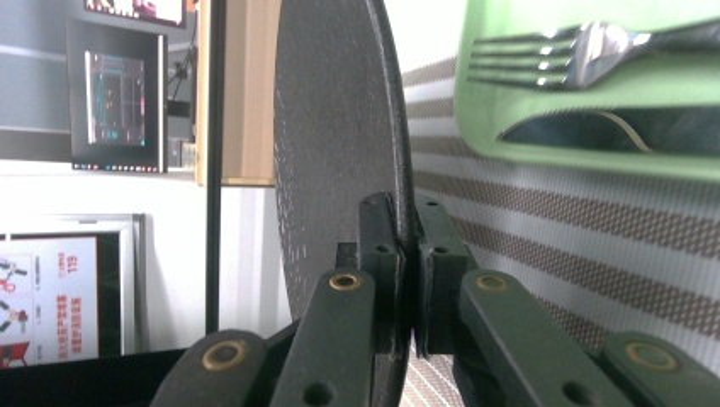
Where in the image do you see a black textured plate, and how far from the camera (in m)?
(335, 143), 0.174 m

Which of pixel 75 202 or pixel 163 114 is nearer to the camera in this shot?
pixel 75 202

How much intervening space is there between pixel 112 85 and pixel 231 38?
63.3 cm

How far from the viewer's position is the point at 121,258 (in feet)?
4.12

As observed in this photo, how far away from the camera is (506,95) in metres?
0.17

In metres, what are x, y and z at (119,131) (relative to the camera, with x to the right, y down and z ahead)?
(-1.053, -0.317, 1.599)

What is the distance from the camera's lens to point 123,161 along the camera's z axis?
161.1 centimetres

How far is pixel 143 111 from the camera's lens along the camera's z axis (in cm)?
162.7

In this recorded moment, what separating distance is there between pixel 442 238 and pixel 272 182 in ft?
4.79

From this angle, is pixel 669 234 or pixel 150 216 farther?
pixel 150 216

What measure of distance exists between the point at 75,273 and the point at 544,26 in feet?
4.88

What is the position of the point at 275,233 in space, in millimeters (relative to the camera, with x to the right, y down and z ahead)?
(-343, 120, 1497)

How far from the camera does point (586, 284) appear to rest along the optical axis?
0.459 feet

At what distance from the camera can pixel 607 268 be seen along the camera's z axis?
0.13m

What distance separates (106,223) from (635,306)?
4.776 feet

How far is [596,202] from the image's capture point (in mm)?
137

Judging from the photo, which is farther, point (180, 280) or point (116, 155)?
point (116, 155)

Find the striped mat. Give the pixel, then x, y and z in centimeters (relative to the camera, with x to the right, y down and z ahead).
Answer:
(585, 246), at (8.6, 1.7, 14.1)

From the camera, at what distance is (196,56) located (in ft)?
5.77
